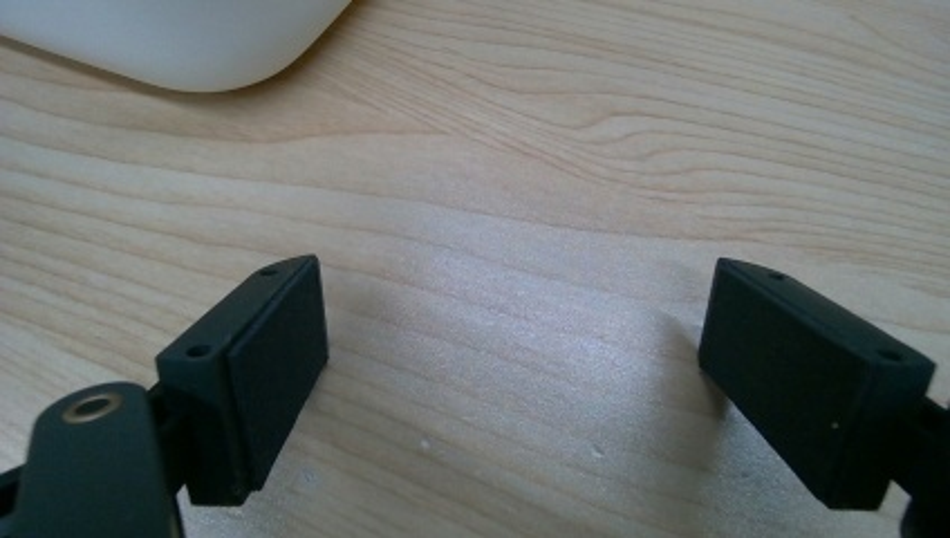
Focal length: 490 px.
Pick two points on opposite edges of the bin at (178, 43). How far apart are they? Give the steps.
Real size ≈ 7.9 cm
Edge pixels: (32, 45), (310, 45)
Apparent size = 310 - 32 = 278 px
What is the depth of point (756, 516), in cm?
9.5
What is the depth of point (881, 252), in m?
0.119
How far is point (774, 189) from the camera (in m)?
0.127
